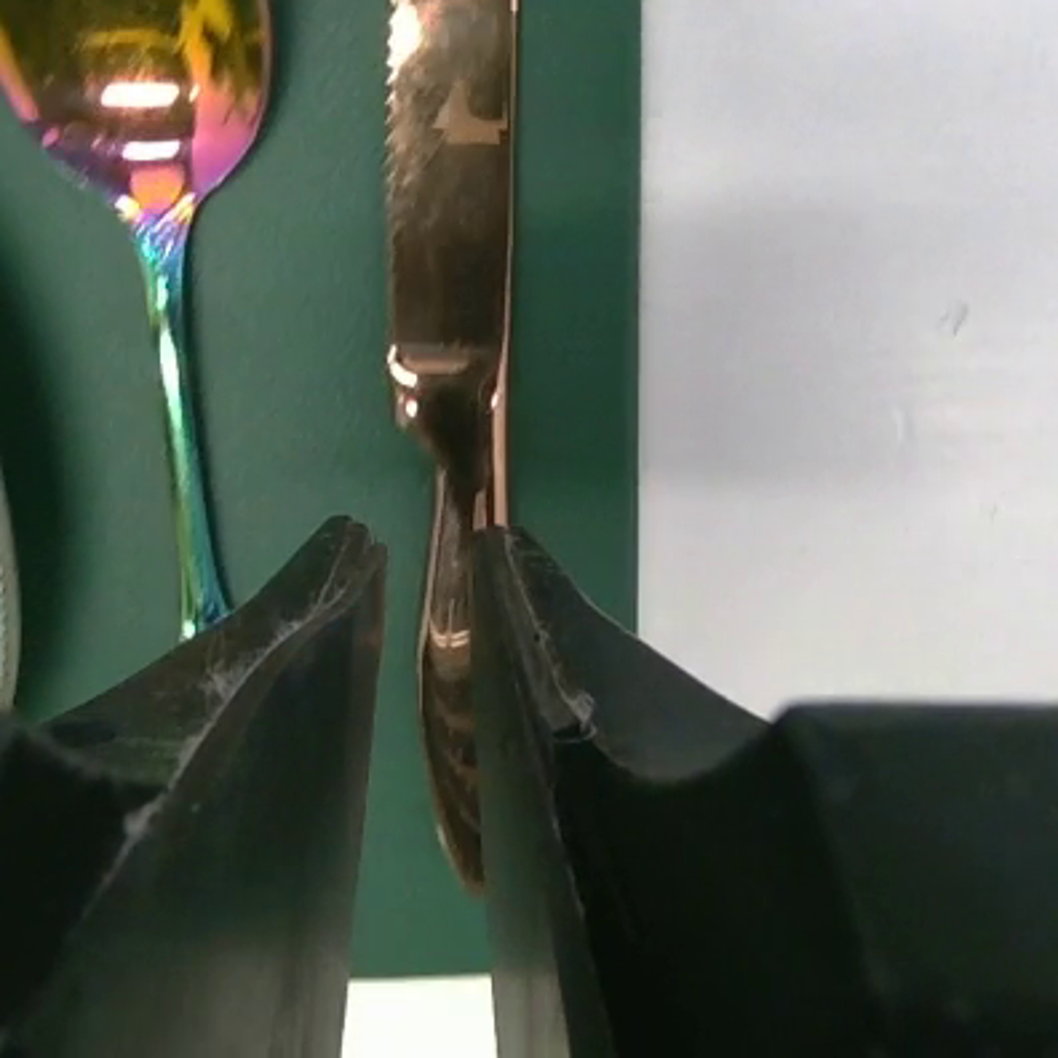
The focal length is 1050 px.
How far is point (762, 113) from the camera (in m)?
0.167
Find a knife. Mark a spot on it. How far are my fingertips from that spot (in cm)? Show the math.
Where the fingertips would meet: at (424, 540), depth ~ 14.9 cm
Knife: at (452, 9), depth ~ 15.7 cm
Forward = object depth - fingertip depth = 15.7 - 14.9 = 0.8 cm
Right of the fingertips ~ 0.4 cm
Down from the fingertips ~ -7.9 cm
Distance = sqrt(forward**2 + right**2 + down**2) = sqrt(0.8**2 + 0.4**2 + (-7.9)**2) = 8.0 cm
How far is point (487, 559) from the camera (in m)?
0.123
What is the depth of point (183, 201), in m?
0.165
